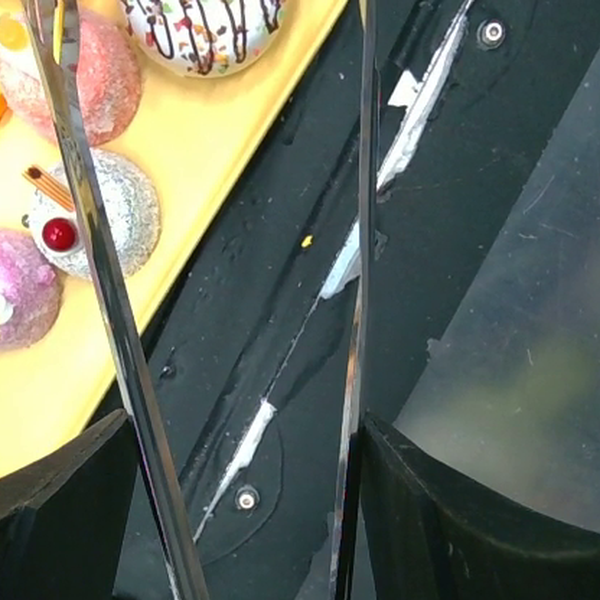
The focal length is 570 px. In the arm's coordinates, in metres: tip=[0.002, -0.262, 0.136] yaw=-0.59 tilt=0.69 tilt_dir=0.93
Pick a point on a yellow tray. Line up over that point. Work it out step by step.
Yellow tray: pixel (195, 136)
Going straight down, the gripper lands at: (248, 343)
Offset right in the picture ≈ -0.022 m
Offset up in the picture ≈ 0.094 m
Picture right, in the arm's axes = (cos(yaw), sin(yaw)) = (cos(-0.59), sin(-0.59)) = (0.831, -0.556)
Picture up, in the arm's axes = (-sin(yaw), cos(yaw)) = (0.556, 0.831)
Move = offset right × picture right + offset up × picture up = -0.022 × (0.831, -0.556) + 0.094 × (0.556, 0.831) = (0.034, 0.090) m
New position = tip + move = (0.002, -0.262) + (0.034, 0.090) = (0.036, -0.172) m
Distance to move = √(0.034² + 0.090²) = 0.096 m
Lined up to begin with (within 0.02 m)? 0.096 ≥ 0.02, so no
